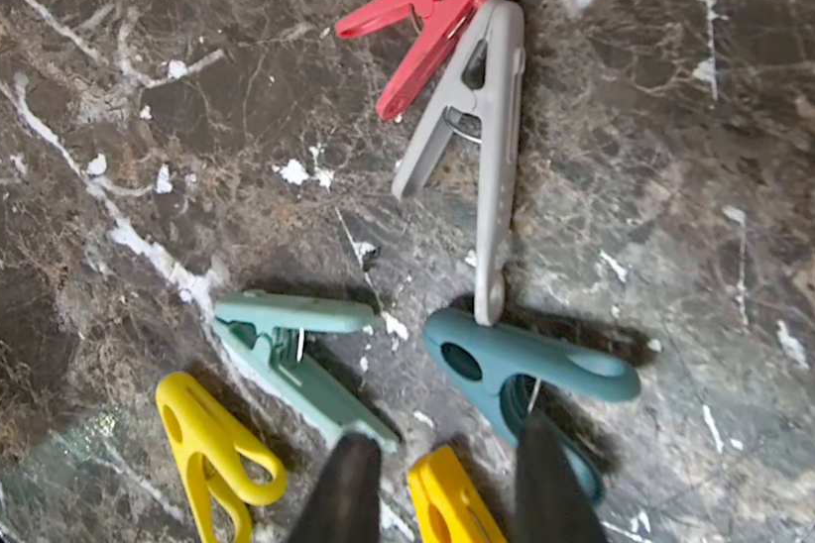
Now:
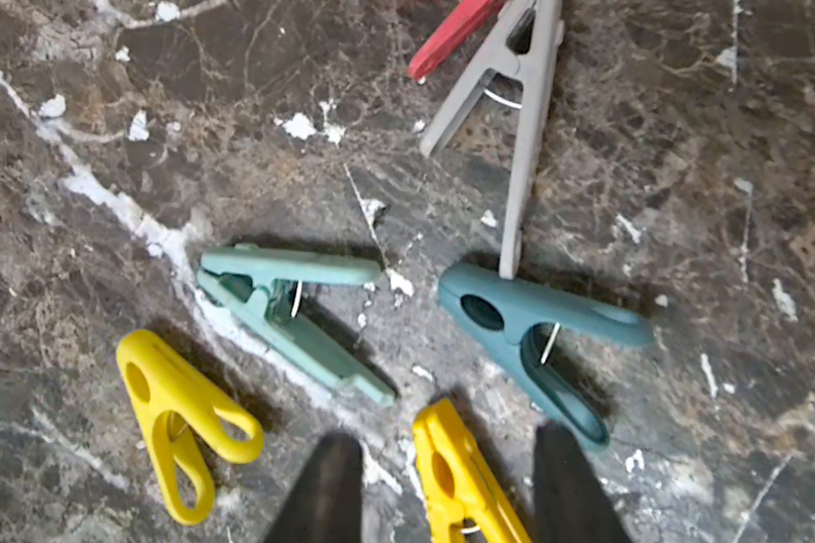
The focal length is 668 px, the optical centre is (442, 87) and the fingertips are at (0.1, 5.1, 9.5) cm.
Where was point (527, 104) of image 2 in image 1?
[487, 140]
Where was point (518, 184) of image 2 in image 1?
[484, 226]
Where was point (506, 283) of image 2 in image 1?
[483, 330]
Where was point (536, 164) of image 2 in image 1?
[510, 201]
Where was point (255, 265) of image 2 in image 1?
[257, 313]
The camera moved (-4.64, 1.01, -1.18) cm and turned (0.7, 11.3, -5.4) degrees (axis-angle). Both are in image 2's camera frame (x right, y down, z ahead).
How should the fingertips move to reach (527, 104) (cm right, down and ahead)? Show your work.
Same point in image 1: (487, 140)
Lens distortion: small
With the camera's turn undone = (487, 140) rotated by (-0.7, -11.3, 5.4) degrees = (349, 146)
Shift in x = 349 - 527 = -178 px
Pixels from centre = 349 - 442 = -93 px
Depth = (focal length * move right - pixels from centre * move ahead) / shift = (668 * (-4.64) - (-93) * (-1.18)) / (-178) = (-3099.52 - 109.74) / (-178) = -3209.26 / (-178) = 18.0 cm
Right of the camera = (x - centre x) * depth / focal length = (527 - 442) * 18.0 / 668 = 2.3 cm
Down from the camera = (y - centre y) * depth / focal length = (104 - 87) * 18.0 / 668 = 0.5 cm
From the fingertips = (right, down, depth) - fingertips = (2.3, 0.5, 18.0) - (0.1, 5.1, 9.5) = (2.2, -4.6, 8.5) cm
Would the fingertips close on that exact spot? no
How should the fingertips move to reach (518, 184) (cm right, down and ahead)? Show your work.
Same point in image 1: (484, 226)
Lens distortion: small
With the camera's turn undone = (484, 226) rotated by (-0.7, -11.3, 5.4) degrees = (338, 233)
Shift in x = 338 - 518 = -180 px
Pixels from centre = 338 - 442 = -104 px
Depth = (focal length * move right - pixels from centre * move ahead) / shift = (668 * (-4.64) - (-104) * (-1.18)) / (-180) = (-3099.52 - 122.72) / (-180) = -3222.24 / (-180) = 17.9 cm
Right of the camera: about 2.0 cm
Down from the camera: about 2.4 cm
From the fingertips = (right, down, depth) - fingertips = (2.0, 2.4, 17.9) - (0.1, 5.1, 9.5) = (1.9, -2.7, 8.4) cm
Would the fingertips close on that exact spot? no
